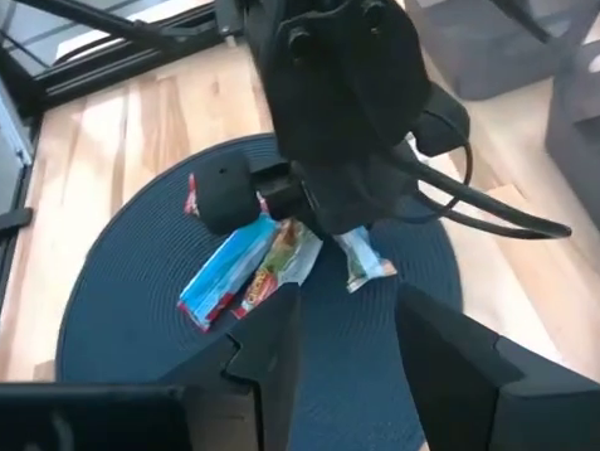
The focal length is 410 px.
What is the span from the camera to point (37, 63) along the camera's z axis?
0.62 metres

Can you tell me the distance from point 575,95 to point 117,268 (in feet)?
1.51

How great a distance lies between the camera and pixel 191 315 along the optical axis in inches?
14.22

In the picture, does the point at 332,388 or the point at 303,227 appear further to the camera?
the point at 303,227

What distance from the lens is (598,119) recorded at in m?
0.36

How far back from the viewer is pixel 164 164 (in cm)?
49.3

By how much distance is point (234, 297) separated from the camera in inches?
14.40

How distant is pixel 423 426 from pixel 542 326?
258 millimetres

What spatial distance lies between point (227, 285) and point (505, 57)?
33.0cm

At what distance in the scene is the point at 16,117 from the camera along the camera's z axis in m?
0.57

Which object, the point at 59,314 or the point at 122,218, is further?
the point at 122,218

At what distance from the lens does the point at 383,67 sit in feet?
0.49

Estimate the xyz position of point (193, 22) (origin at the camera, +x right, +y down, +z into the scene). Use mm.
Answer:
(-162, -307, 621)

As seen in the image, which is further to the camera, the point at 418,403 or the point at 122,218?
the point at 122,218

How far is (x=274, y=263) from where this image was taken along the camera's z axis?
0.35m

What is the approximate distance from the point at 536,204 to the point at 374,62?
26.4cm

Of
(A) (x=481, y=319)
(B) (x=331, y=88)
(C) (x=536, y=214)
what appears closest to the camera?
(B) (x=331, y=88)

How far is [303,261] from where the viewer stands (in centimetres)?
35.3

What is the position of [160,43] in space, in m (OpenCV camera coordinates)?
(-0.197, -0.257, 0.582)

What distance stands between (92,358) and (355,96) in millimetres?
351

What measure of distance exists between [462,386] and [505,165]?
35.1 centimetres

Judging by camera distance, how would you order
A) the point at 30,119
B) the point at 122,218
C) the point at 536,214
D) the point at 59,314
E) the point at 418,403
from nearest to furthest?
the point at 418,403 → the point at 536,214 → the point at 59,314 → the point at 122,218 → the point at 30,119

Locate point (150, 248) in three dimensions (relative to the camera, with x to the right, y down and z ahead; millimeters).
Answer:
(-155, 24, 427)
